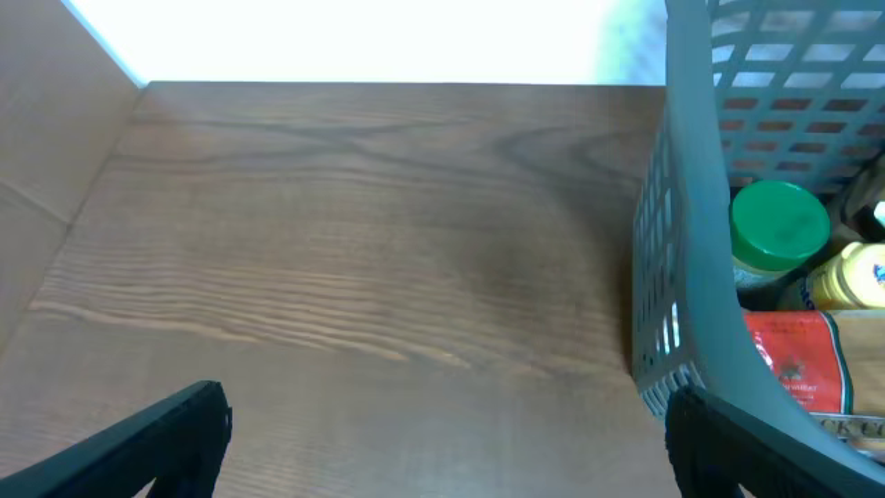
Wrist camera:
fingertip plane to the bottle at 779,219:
24 cm
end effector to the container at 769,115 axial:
28 cm
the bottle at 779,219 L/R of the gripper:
Right
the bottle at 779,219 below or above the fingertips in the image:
Above
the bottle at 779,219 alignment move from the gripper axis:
25 cm right, 5 cm down
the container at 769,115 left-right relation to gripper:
Right
